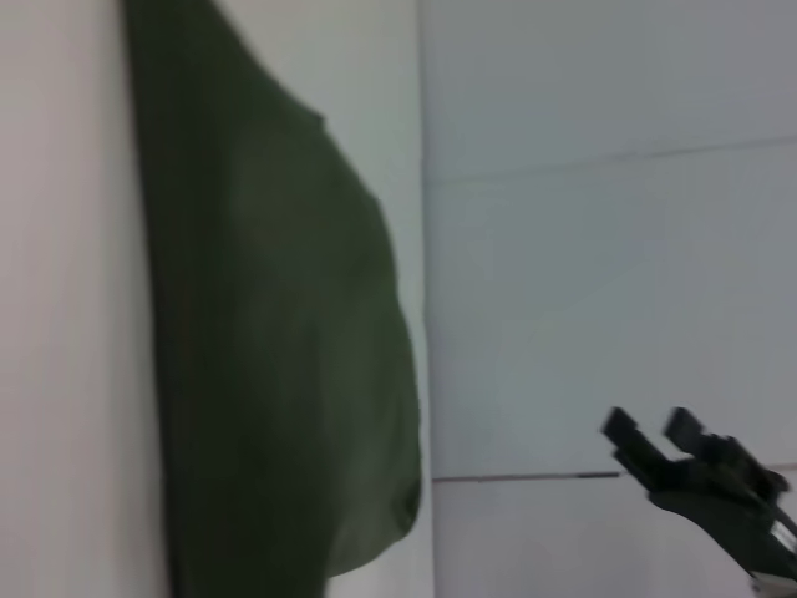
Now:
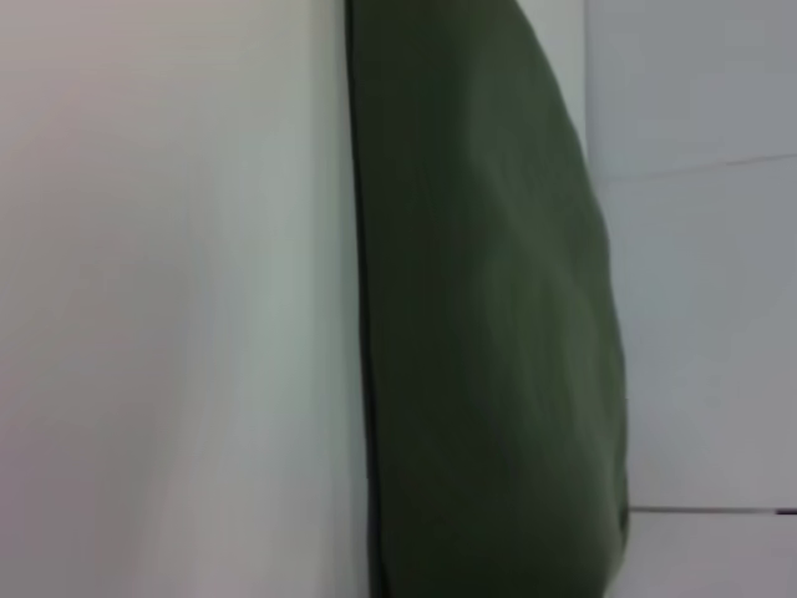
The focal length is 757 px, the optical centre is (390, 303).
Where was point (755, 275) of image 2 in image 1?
[561, 270]
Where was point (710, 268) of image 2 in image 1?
[525, 263]
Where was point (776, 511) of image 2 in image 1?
[578, 475]
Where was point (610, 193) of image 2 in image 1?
[442, 194]
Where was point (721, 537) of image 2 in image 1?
[529, 499]
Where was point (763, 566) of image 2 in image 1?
[563, 522]
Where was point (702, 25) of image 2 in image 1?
[523, 41]
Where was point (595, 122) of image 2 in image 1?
[430, 128]
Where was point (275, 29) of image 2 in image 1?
[64, 125]
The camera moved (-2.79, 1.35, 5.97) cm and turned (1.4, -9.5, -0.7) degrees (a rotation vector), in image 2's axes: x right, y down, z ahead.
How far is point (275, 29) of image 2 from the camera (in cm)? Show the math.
Same point in image 1: (64, 125)
Lens distortion: small
Without the rotation = (64, 125) rotated by (-1.4, 9.5, 0.7) degrees = (207, 150)
Disparity in y = 150 - 29 = 121 px
Pixels from centre = 150 - 303 = -153 px
Depth = (focal length * move down - pixels from centre * move ahead) / disparity = (757 * 1.35 - (-153) * 5.97) / 121 = (1021.95 - (-913.41)) / 121 = 1935.36 / 121 = 16.0 cm
